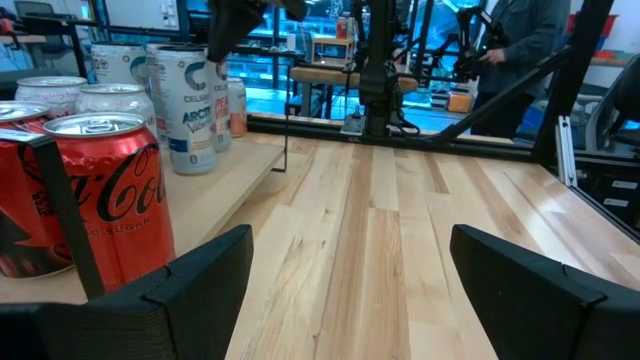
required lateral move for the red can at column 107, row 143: Left
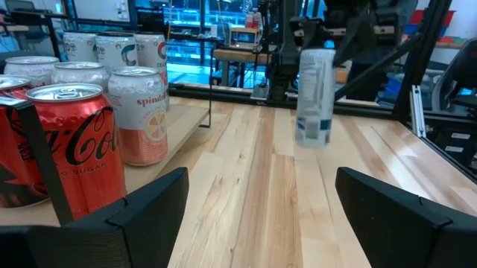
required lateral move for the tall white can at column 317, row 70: Right
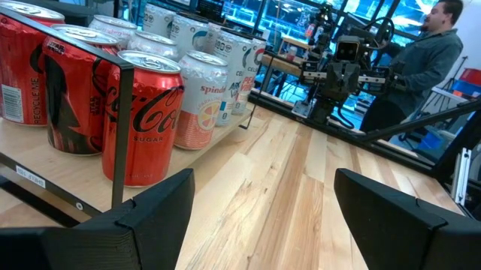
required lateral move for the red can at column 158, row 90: Left
